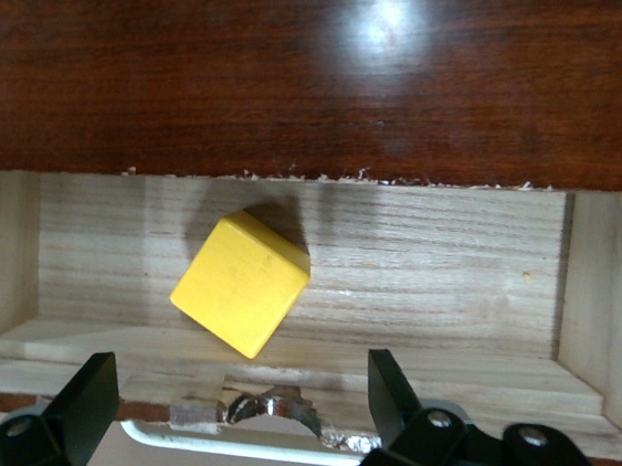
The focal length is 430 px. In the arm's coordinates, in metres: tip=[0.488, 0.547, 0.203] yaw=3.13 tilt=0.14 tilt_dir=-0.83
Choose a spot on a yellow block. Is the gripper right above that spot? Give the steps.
Yellow block: at (248, 275)
Spot straight below the gripper: (254, 330)
Offset right in the picture ≈ -0.002 m
Offset up in the picture ≈ 0.026 m
Picture right, in the arm's axes = (cos(yaw), sin(yaw)) = (cos(3.13), sin(3.13)) = (-1.000, 0.012)
Picture up, in the arm's axes = (-sin(yaw), cos(yaw)) = (-0.012, -1.000)
Move = offset right × picture right + offset up × picture up = -0.002 × (-1.000, 0.012) + 0.026 × (-0.012, -1.000) = (0.002, -0.026) m
Goal = tip + move = (0.488, 0.547) + (0.002, -0.026) = (0.490, 0.521) m
Length of the move = √(0.002² + (-0.026)²) = 0.026 m
Lined up (within 0.02 m)? 0.026 ≥ 0.02, so no
